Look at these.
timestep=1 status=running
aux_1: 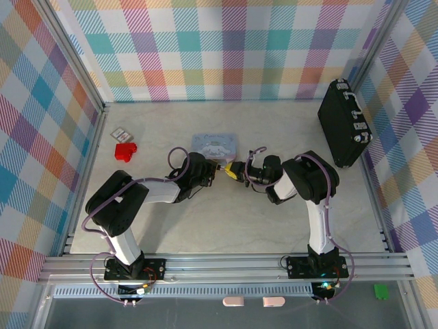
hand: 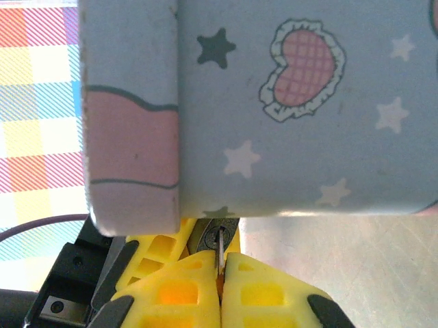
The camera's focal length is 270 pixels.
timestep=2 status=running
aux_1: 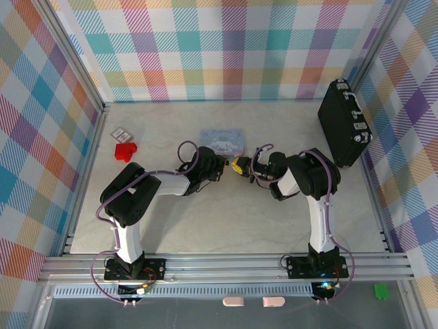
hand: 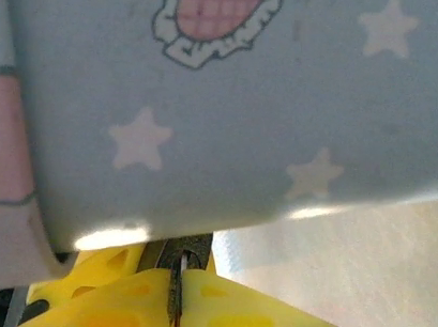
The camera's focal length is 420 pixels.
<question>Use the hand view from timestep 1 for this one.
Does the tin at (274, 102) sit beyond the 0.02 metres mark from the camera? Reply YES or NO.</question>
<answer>YES</answer>
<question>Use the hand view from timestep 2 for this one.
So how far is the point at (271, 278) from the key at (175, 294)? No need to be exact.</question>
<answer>0.17 metres or so.</answer>
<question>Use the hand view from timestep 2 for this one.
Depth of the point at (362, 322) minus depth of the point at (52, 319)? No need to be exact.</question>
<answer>0.07 metres behind.</answer>
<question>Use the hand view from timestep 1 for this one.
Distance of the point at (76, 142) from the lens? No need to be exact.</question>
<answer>It's roughly 0.68 metres from the lens.</answer>
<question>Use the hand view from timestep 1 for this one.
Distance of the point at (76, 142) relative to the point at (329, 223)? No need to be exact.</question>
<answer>Around 0.69 metres, point to point.</answer>
